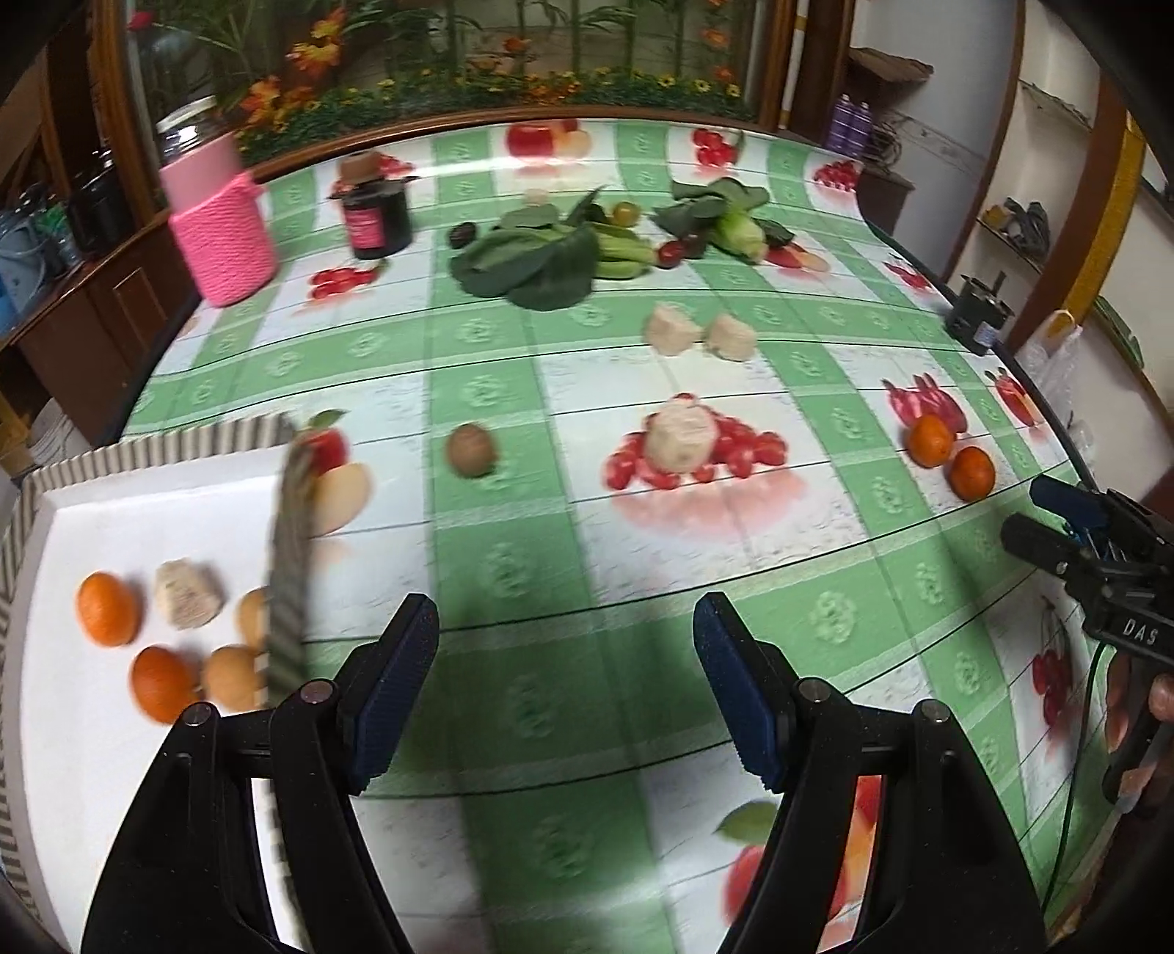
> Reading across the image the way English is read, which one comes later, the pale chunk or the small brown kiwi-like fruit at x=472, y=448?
The pale chunk.
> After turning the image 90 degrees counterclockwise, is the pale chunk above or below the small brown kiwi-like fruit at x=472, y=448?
Above.
